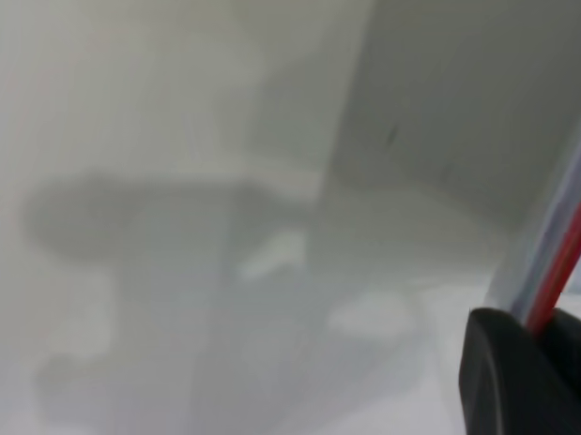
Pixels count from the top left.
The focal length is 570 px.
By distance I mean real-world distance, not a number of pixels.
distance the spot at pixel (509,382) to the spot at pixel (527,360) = 1cm
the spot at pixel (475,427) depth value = 11cm
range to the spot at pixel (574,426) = 8cm
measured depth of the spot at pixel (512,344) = 11cm
